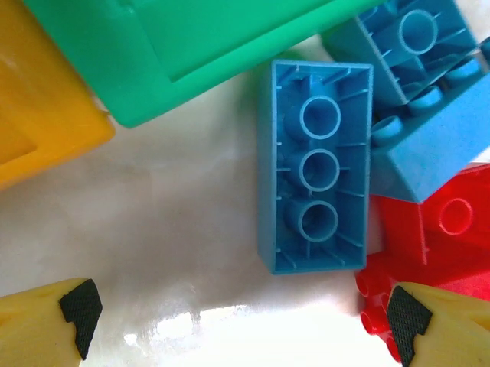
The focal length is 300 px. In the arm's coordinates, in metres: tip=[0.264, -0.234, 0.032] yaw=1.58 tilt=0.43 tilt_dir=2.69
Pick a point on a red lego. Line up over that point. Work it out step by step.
Red lego: at (427, 233)
Spot straight below the gripper: (231, 272)
Offset right in the image ≈ 0.067 m
Offset up in the image ≈ 0.016 m
Image right, in the arm's axes = (cos(yaw), sin(yaw)) = (cos(1.58), sin(1.58)) = (-0.009, 1.000)
Image up, in the arm's axes = (-sin(yaw), cos(yaw)) = (-1.000, -0.009)
Move = offset right · image right + offset up · image up = 0.067 · (-0.009, 1.000) + 0.016 · (-1.000, -0.009) = (-0.017, 0.067) m
Goal = tip + move = (0.264, -0.234) + (-0.017, 0.067) = (0.247, -0.167) m
Distance to move = √((-0.017)² + 0.067²) = 0.069 m
Lined up already (within 0.02 m)? 0.069 ≥ 0.02, so no
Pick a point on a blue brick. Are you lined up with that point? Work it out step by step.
Blue brick: at (315, 108)
Spot straight below the gripper: (231, 272)
Offset right in the image ≈ 0.023 m
Offset up in the image ≈ 0.058 m
Image right, in the arm's axes = (cos(yaw), sin(yaw)) = (cos(1.58), sin(1.58)) = (-0.009, 1.000)
Image up, in the arm's axes = (-sin(yaw), cos(yaw)) = (-1.000, -0.009)
Move = offset right · image right + offset up · image up = 0.023 · (-0.009, 1.000) + 0.058 · (-1.000, -0.009) = (-0.058, 0.022) m
Goal = tip + move = (0.264, -0.234) + (-0.058, 0.022) = (0.206, -0.212) m
Distance to move = √((-0.058)² + 0.022²) = 0.062 m
Lined up (within 0.02 m)? 0.062 ≥ 0.02, so no
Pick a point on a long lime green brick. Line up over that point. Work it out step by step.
Long lime green brick: at (148, 55)
Spot straight below the gripper: (231, 272)
Offset right in the image ≈ -0.025 m
Offset up in the image ≈ 0.063 m
Image right, in the arm's axes = (cos(yaw), sin(yaw)) = (cos(1.58), sin(1.58)) = (-0.009, 1.000)
Image up, in the arm's axes = (-sin(yaw), cos(yaw)) = (-1.000, -0.009)
Move = offset right · image right + offset up · image up = -0.025 · (-0.009, 1.000) + 0.063 · (-1.000, -0.009) = (-0.063, -0.026) m
Goal = tip + move = (0.264, -0.234) + (-0.063, -0.026) = (0.201, -0.260) m
Distance to move = √((-0.063)² + (-0.026)²) = 0.068 m
Lined up already (within 0.02 m)? 0.068 ≥ 0.02, so no
